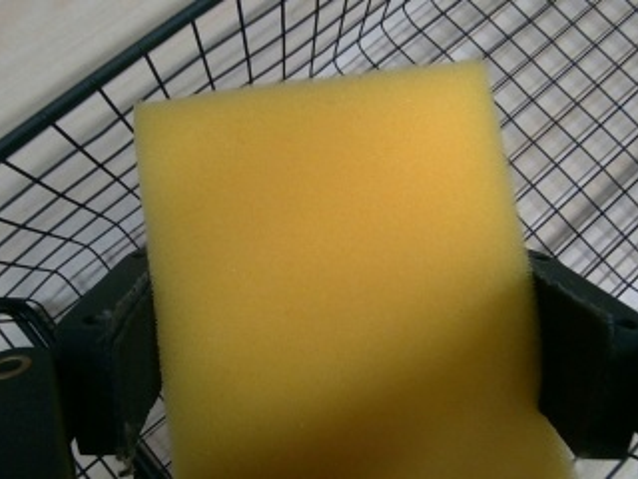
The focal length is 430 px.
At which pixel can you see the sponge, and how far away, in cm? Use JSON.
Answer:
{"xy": [325, 278], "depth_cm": 7.7}

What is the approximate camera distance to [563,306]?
7.7 cm

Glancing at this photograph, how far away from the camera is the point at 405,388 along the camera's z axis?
7.7 cm

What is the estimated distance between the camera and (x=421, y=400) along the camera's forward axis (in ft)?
0.26

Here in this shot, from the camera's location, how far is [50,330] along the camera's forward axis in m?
0.15

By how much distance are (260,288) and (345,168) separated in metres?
0.03

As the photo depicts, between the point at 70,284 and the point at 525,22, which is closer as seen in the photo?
the point at 70,284

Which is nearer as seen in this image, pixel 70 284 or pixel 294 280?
pixel 294 280

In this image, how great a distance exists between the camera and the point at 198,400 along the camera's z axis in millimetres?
74

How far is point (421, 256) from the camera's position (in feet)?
0.26

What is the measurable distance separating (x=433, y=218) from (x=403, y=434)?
39mm

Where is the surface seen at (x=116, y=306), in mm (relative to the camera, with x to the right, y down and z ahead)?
(-32, 11, 68)

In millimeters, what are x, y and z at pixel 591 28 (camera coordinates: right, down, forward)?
(115, -90, 189)

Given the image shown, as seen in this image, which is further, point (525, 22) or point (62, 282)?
point (525, 22)

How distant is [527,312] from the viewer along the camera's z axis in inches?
3.25

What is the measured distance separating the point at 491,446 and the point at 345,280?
4.0 cm

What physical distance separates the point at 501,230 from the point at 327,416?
4.6 centimetres

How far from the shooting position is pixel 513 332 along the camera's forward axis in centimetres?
8.2
